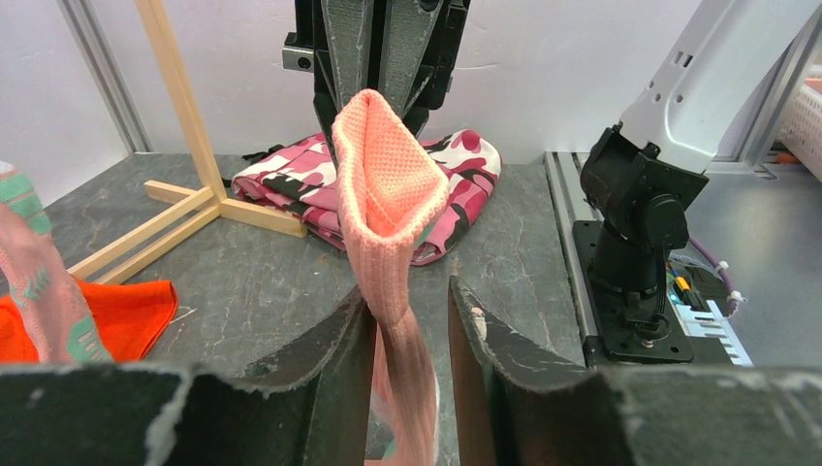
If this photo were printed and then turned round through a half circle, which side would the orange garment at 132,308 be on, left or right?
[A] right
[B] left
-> A
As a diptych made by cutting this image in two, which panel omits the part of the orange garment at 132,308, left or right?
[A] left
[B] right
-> B
